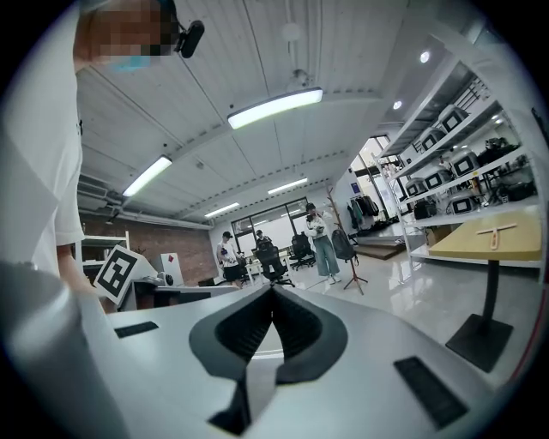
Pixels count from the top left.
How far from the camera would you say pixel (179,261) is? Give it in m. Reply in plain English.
The estimated depth of pixel (179,261) from the camera is 3.5 m.
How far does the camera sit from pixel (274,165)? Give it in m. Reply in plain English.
The depth of pixel (274,165) is 3.1 m.
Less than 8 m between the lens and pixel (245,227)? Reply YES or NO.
YES
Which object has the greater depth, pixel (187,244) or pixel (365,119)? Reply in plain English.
Measured from the camera, the farther of pixel (187,244) and pixel (365,119) is pixel (187,244).
